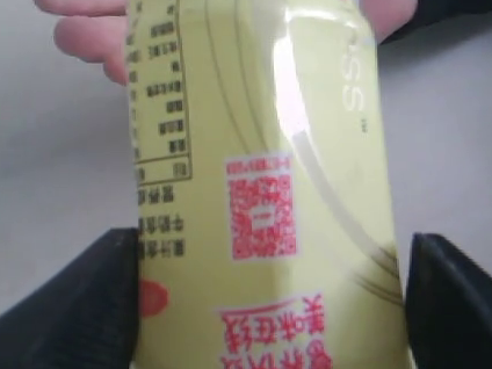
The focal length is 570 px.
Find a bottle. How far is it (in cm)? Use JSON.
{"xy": [273, 304], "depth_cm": 10.0}
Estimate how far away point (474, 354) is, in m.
0.087
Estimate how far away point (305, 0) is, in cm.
10.9
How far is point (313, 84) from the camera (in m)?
0.108
